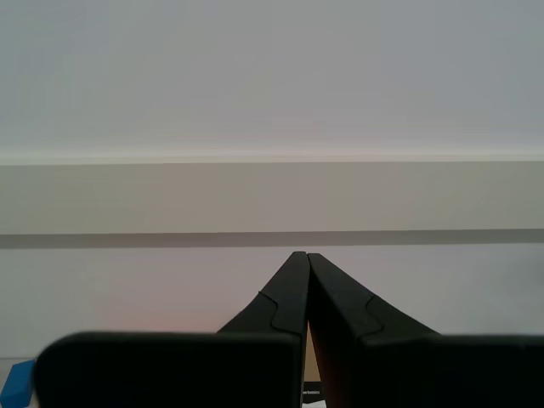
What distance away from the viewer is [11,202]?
0.956 ft

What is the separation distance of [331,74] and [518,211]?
7.93 inches

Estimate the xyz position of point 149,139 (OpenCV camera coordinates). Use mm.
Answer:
(-101, -53, 276)

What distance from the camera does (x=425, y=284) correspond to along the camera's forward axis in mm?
313

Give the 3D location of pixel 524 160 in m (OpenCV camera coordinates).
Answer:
(0.213, -0.037, 0.280)

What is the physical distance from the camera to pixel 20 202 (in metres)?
0.29

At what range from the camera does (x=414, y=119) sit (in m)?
0.27

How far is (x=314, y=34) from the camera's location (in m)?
0.26

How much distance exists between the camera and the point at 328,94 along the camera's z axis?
26.7 cm

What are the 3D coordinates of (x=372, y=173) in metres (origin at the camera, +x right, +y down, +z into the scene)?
(0.085, -0.026, 0.284)

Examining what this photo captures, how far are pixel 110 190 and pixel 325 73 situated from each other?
204 mm

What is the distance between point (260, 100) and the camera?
0.880 ft

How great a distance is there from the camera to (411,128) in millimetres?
273

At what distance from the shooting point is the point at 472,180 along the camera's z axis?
0.28 metres

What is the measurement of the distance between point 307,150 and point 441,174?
116mm

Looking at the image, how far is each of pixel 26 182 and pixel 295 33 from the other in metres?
0.26

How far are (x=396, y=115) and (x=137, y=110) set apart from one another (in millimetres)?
210

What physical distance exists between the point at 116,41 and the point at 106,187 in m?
0.12
